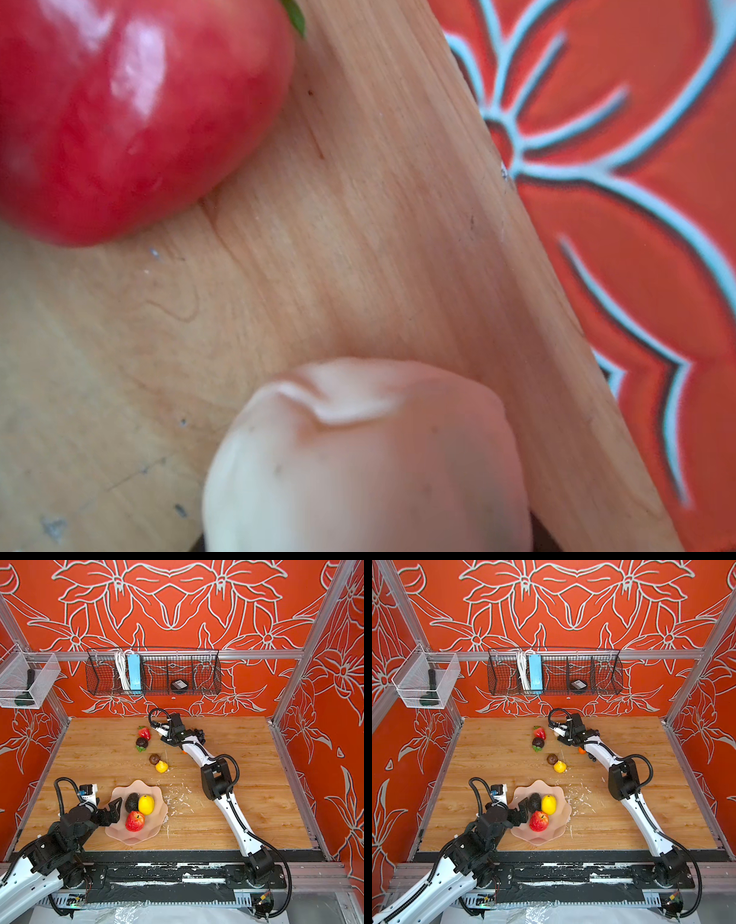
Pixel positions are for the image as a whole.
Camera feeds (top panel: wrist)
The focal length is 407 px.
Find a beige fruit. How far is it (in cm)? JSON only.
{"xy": [367, 496], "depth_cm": 6.1}
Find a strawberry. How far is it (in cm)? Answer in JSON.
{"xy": [123, 88], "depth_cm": 7.6}
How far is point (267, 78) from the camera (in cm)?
9.2
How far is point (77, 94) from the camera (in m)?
0.076
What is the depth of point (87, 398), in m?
0.093
